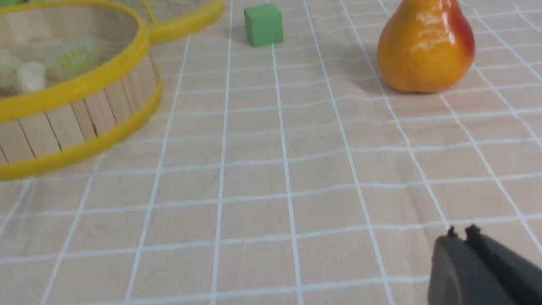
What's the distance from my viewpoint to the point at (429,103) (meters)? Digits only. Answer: 0.417
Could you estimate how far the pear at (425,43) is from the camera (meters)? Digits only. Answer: 0.394
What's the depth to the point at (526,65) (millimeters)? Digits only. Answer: 456
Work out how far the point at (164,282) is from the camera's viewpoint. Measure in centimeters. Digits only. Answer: 28.0
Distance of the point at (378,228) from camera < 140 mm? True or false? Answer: False.
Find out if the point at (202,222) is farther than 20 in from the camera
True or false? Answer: False.
